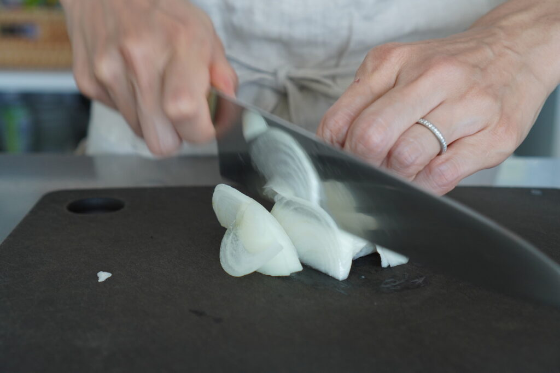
How far back from the lens is the hole in cutting board in centimeters? Just the number.
58.5

How wide do my fingers need to spread to hold the onion wedge seen at x=319, y=236 in centimeters? Just the number.
2.9

How much length does the silver ring seen at x=435, y=133 have in centimeters? Just the number.
2.2

Compute the depth of the silver ring seen at x=435, y=133 in camera coordinates. Use centimeters. Just the number.
47.7

Sanity check: how long is the hole in cutting board really in centimeters? Just the number.
3.9

Find the distance between the silver ring seen at x=435, y=133 and the onion wedge seen at x=319, y=236. Use centimeters. Just the number.
8.7

